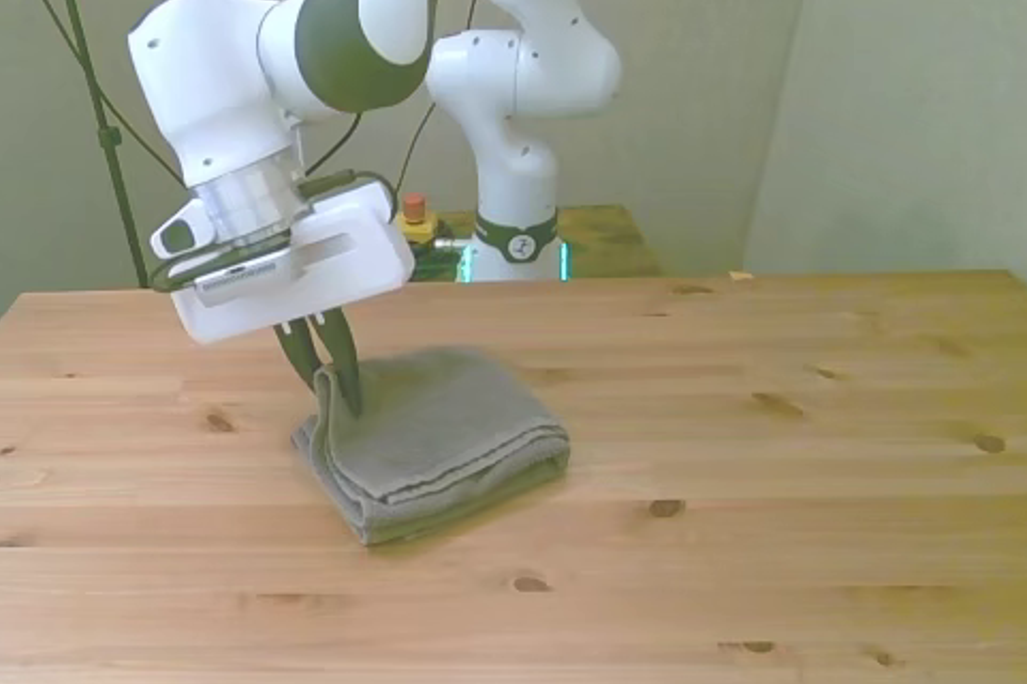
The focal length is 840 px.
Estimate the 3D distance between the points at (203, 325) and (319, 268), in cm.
11.9
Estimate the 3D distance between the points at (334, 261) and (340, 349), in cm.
7.8
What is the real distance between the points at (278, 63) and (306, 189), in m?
0.09
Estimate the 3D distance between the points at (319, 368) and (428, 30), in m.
0.28
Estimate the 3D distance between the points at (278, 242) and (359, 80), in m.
0.14
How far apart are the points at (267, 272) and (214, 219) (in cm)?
6.1
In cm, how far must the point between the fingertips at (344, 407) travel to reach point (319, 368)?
4.0
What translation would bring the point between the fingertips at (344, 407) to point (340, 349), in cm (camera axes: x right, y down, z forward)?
-0.1, -4.9, -3.7
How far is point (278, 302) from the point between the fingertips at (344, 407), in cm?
11.2
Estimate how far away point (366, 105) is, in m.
0.60
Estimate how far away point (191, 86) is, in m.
0.59
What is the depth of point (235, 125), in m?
0.60
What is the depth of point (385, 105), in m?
0.60
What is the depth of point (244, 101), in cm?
60.3
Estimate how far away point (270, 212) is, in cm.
62.2
